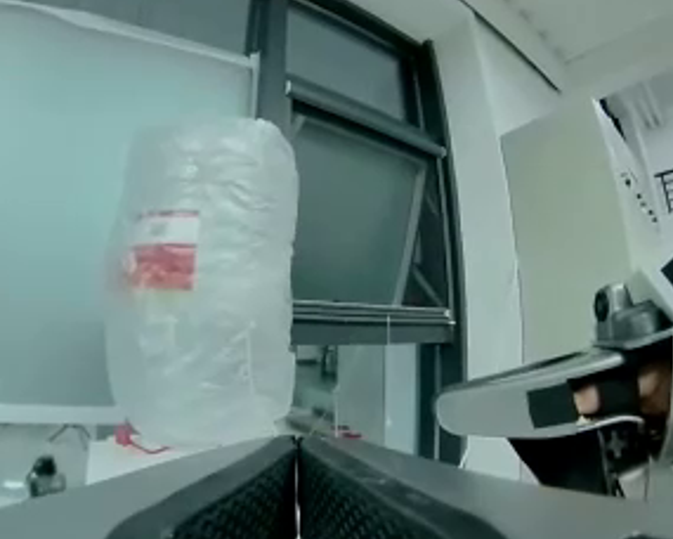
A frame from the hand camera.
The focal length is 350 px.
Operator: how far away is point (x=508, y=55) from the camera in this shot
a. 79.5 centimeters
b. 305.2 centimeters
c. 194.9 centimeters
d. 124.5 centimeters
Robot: c. 194.9 centimeters
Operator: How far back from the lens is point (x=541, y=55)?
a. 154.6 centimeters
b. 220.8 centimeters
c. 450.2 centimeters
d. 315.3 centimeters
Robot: b. 220.8 centimeters
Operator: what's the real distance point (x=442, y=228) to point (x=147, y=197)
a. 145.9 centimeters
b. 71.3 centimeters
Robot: a. 145.9 centimeters
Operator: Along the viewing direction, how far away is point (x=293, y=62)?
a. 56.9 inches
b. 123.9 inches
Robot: a. 56.9 inches
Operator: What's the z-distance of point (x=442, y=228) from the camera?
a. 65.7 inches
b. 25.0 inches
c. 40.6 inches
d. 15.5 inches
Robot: a. 65.7 inches
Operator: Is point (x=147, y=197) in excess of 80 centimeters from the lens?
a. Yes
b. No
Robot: b. No
